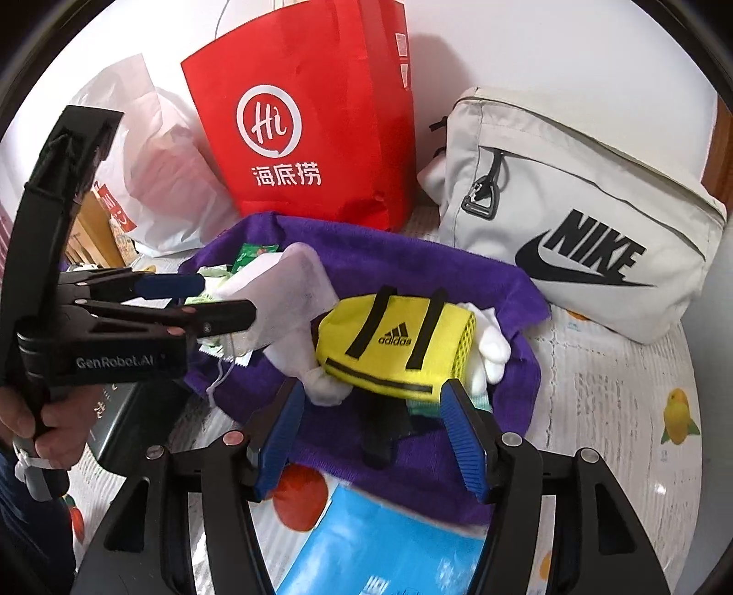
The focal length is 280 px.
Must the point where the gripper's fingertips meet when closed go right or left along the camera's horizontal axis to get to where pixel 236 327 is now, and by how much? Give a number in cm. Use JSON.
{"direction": "left", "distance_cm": 7.7}

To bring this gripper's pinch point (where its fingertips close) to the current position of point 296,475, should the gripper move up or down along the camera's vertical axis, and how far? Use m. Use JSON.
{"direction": "down", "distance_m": 0.084}

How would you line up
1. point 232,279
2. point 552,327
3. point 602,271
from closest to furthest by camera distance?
point 602,271 → point 552,327 → point 232,279

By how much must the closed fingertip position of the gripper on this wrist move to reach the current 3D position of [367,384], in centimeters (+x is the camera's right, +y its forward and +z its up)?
(-0.4, 4.5, -1.0)

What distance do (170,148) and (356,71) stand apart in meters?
0.276

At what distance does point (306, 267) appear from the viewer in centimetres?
23.0

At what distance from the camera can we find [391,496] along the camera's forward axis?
0.125m

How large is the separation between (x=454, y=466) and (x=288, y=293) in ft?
0.585

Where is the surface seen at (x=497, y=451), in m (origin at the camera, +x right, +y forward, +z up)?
(0.037, 0.071, -0.042)

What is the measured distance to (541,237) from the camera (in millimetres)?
199

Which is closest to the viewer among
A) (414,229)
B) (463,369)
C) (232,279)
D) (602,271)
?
(463,369)

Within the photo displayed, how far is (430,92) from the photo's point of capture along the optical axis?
26.0 cm

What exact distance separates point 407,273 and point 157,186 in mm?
340

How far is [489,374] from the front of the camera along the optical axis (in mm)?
167

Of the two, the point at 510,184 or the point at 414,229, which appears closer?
the point at 510,184

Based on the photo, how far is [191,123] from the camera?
1.066 ft

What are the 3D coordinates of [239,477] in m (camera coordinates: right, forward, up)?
(-0.036, 0.061, -0.045)

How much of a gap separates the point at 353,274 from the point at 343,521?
224 millimetres

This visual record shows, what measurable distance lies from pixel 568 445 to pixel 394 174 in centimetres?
29.3

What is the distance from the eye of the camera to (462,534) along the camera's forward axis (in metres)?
0.101

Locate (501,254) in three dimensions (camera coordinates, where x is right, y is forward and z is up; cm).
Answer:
(11.7, 23.2, 5.2)

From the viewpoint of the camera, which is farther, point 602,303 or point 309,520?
point 602,303

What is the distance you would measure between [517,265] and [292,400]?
8.59 inches

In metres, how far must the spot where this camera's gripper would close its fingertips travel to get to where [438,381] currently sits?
0.041

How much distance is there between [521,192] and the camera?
19.7 cm

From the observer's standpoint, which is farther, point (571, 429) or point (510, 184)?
point (510, 184)

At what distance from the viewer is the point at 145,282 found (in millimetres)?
149
